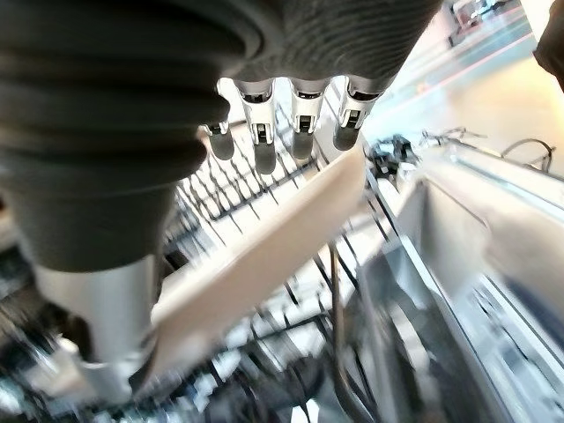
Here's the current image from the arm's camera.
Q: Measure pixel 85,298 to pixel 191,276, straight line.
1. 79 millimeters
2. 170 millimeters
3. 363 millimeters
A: 1
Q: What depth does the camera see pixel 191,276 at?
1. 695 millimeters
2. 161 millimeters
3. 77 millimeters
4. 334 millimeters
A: 2
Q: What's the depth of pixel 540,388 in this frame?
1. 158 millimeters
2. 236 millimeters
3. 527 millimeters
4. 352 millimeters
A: 1
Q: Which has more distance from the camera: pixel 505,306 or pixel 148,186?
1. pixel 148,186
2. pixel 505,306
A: 2
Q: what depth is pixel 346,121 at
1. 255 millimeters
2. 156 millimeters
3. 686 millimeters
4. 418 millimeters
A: 2
